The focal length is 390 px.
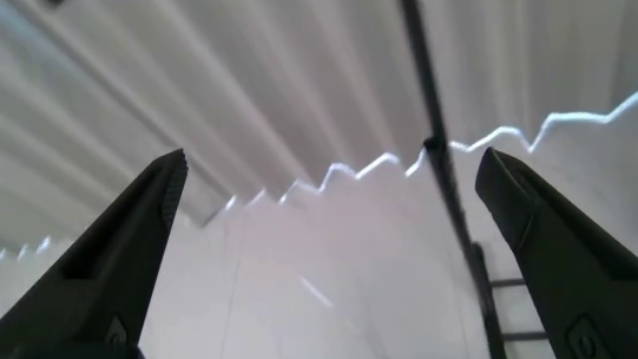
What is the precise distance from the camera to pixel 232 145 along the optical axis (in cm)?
129.6

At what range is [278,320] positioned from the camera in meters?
1.210

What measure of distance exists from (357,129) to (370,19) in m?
0.400

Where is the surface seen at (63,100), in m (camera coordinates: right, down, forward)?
(-0.783, -0.240, 1.118)

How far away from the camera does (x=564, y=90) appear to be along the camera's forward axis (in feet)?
3.784

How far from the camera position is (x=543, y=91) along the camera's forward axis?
115.5cm

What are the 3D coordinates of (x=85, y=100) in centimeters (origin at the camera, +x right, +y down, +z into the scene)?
(-72.0, -24.2, 113.3)

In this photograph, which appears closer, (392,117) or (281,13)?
(281,13)

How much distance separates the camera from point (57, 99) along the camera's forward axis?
1.110 meters

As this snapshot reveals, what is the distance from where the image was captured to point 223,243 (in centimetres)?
147.2

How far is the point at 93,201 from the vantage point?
1590 mm

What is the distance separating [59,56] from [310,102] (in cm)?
72.4

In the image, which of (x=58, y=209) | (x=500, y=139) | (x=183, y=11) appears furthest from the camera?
(x=58, y=209)

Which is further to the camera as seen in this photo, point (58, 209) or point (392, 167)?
point (58, 209)

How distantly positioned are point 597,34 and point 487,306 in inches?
29.58

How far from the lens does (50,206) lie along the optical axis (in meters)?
1.613

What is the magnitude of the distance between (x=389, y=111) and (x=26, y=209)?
63.81 inches

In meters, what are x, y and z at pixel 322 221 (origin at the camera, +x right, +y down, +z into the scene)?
(0.012, 0.150, 1.370)

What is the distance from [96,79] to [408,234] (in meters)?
1.053

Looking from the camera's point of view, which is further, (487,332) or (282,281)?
(282,281)

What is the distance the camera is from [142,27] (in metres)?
0.945

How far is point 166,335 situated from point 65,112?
2.707ft

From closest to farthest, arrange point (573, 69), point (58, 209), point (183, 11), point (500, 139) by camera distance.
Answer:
point (183, 11) < point (573, 69) < point (500, 139) < point (58, 209)
